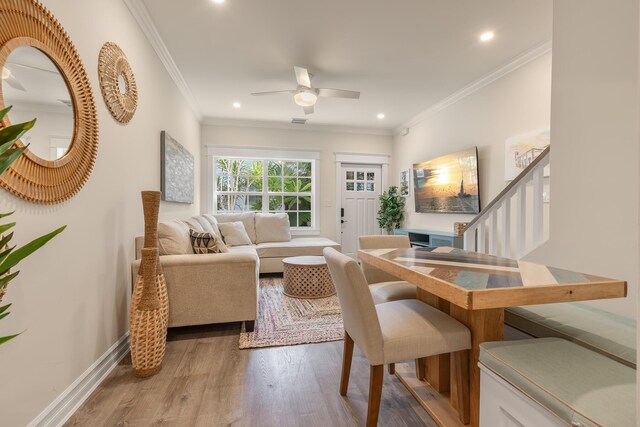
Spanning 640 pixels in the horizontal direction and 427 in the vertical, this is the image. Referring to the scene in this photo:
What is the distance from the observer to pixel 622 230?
4.94 ft

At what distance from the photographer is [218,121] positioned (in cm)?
525

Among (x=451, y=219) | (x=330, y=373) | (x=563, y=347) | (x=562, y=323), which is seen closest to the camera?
(x=563, y=347)

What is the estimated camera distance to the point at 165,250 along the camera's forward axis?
2.48 metres

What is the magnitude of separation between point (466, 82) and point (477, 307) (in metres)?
3.59

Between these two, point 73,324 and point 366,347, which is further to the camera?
point 73,324

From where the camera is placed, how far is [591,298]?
1114 millimetres

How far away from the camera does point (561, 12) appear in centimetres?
181

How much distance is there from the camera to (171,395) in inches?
66.0

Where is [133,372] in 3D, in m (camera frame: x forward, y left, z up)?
(1.87, 1.17, -1.00)

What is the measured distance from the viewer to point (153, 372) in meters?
1.87

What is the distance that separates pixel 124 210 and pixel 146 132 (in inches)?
33.0

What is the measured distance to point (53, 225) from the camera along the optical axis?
56.2 inches

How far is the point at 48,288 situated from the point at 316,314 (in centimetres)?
206

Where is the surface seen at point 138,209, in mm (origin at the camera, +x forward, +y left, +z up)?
(2441, 1481, 33)

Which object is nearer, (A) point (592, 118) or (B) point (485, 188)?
(A) point (592, 118)

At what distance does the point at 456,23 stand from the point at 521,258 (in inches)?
78.9

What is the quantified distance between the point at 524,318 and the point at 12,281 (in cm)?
225

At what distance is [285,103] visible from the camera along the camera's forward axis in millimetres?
4426

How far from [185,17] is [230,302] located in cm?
238

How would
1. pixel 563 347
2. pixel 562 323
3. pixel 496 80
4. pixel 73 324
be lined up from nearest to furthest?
pixel 563 347, pixel 562 323, pixel 73 324, pixel 496 80

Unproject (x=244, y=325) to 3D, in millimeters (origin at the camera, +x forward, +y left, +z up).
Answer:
(2623, 662, -982)

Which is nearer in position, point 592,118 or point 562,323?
point 562,323
